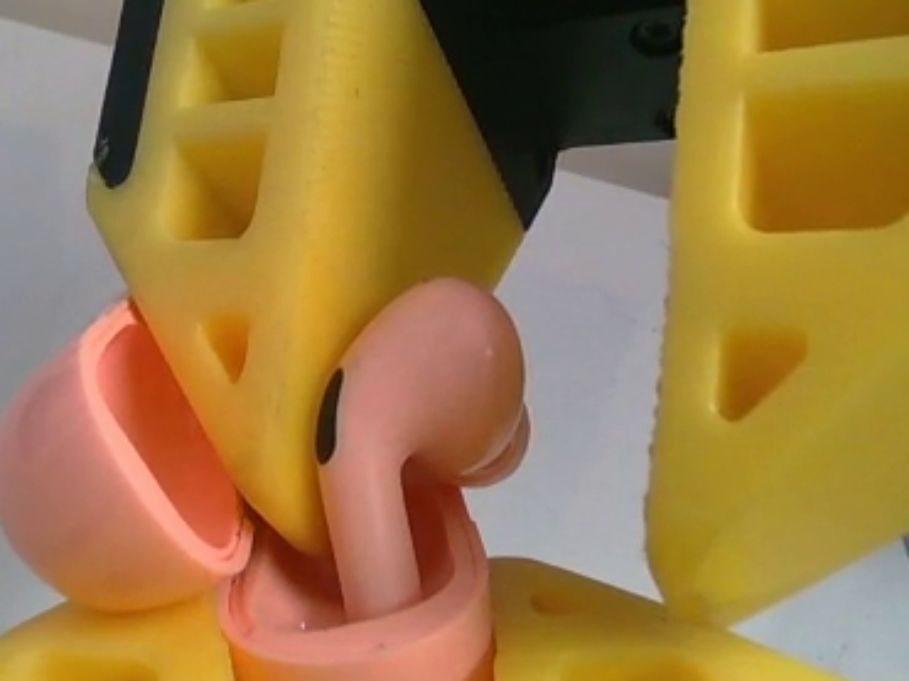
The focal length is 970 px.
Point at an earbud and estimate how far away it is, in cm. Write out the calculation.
Position in the image: (426, 387)
Opposite edges: (332, 544), (503, 310)
Size in pixels = sqrt((503 - 332)^2 + (544 - 310)^2) = 290 px
Real size: about 2.4 cm
Distance from the camera = focal length * real size / size in pixels = 970 * 2.4 / 290 = 8.0 cm
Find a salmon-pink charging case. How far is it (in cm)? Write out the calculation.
Position in the image: (114, 497)
Opposite edges: (43, 370), (170, 600)
Size in pixels = sqrt((170 - 43)^2 + (600 - 370)^2) = 263 px
Real size: about 1.9 cm
Distance from the camera = focal length * real size / size in pixels = 970 * 1.9 / 263 = 7.0 cm
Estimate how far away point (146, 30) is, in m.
0.099
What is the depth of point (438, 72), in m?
0.107
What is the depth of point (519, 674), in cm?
6.7
